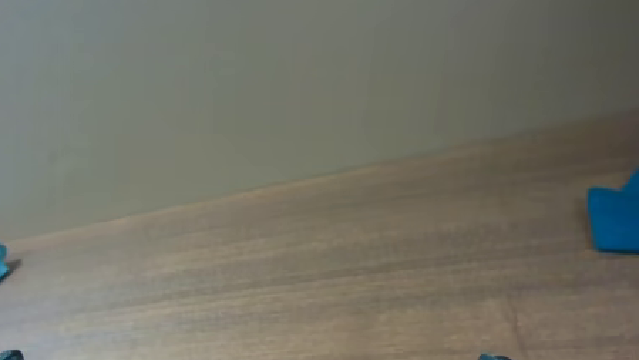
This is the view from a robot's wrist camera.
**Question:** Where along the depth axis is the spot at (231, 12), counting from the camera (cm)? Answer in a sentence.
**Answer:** The distance from the camera to the spot at (231, 12) is 54.5cm.

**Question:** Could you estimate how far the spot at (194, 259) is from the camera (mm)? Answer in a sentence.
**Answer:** From the lens, the spot at (194, 259) is about 508mm away.

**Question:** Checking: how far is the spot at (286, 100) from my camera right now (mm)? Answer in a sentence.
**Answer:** Measured from the camera, the spot at (286, 100) is 590mm away.

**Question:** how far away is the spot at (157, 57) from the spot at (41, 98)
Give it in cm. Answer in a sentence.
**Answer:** Going straight from the spot at (41, 98) to the spot at (157, 57) covers 18.3cm.

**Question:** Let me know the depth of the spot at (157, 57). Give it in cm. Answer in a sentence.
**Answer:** The distance from the camera to the spot at (157, 57) is 57.0cm.

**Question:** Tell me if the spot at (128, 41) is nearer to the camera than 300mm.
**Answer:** no

